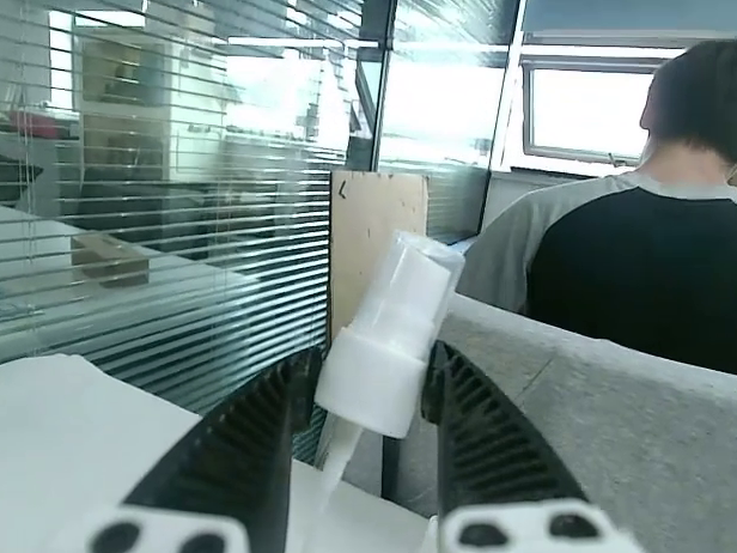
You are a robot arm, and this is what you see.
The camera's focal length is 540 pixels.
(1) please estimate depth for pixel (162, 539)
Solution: About 71 mm.
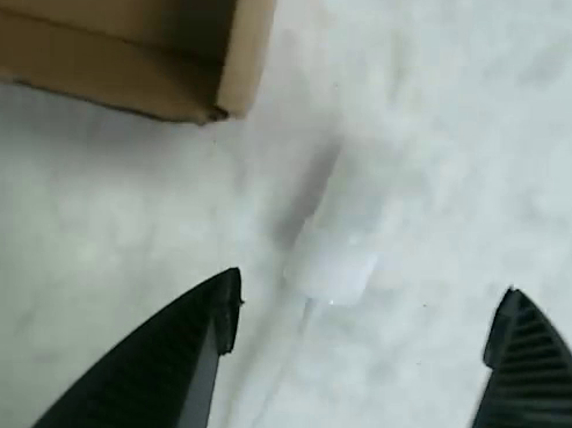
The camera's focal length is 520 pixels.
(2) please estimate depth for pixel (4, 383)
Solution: About 182 mm.
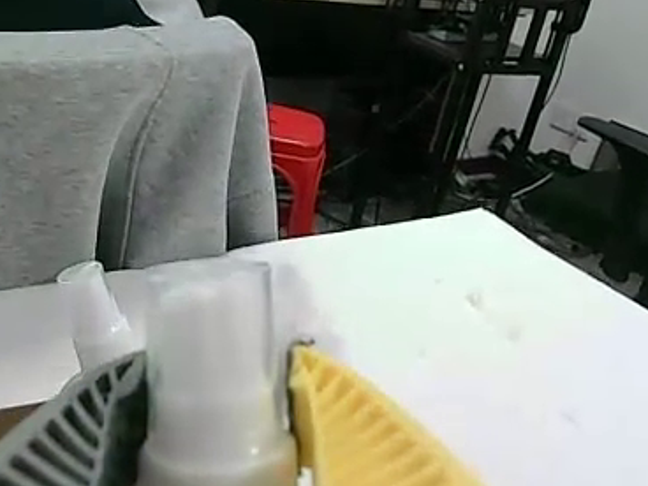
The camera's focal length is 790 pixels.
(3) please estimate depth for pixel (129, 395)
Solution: About 110 mm.
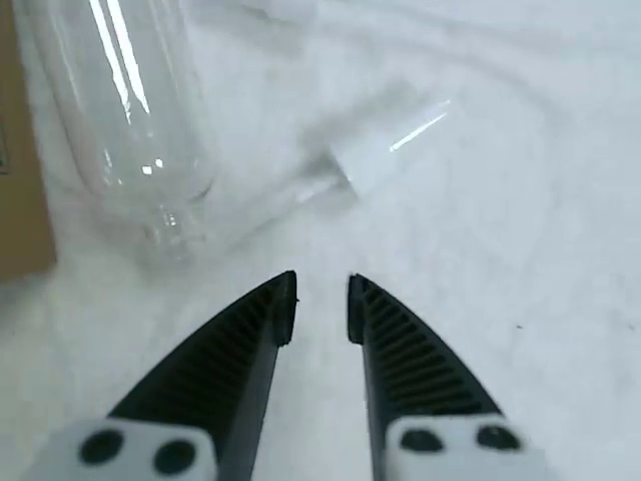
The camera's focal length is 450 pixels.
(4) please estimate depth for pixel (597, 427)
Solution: About 185 mm.
